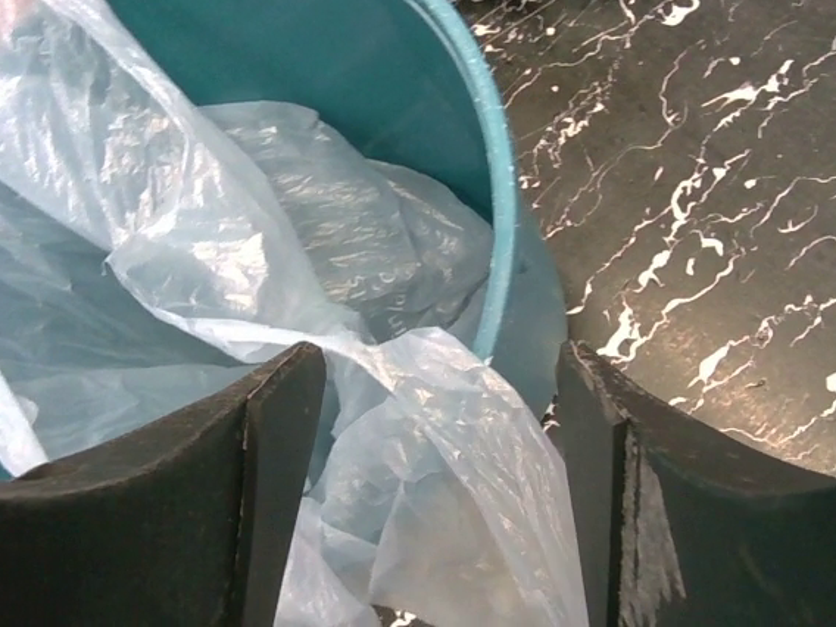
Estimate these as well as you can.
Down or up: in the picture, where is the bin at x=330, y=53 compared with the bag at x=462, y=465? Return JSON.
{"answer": "up"}
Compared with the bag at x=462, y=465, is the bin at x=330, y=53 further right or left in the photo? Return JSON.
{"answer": "left"}
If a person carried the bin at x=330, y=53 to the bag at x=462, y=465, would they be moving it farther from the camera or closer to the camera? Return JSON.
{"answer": "closer"}
